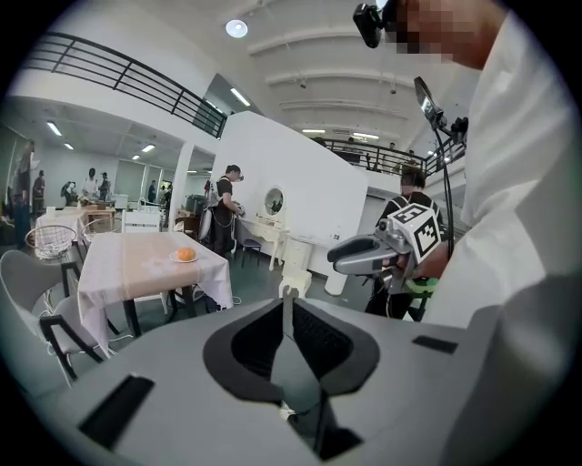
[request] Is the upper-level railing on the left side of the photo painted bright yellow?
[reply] No, that railing is black.
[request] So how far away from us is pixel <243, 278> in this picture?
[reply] Somewhere near 6.4 feet.
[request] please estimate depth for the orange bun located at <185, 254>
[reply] About 1.9 feet.
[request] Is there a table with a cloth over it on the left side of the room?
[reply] Yes, there is.
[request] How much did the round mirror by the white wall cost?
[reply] I can't tell the mirror's price from a photo.
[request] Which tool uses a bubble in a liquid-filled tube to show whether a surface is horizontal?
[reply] A spirit level uses a bubble in a tube to show whether a surface is horizontal.
